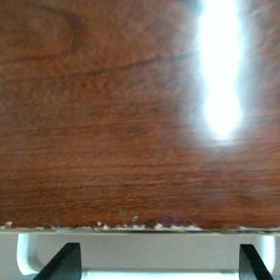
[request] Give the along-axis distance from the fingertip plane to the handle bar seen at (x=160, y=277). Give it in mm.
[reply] I'd say 6 millimeters.
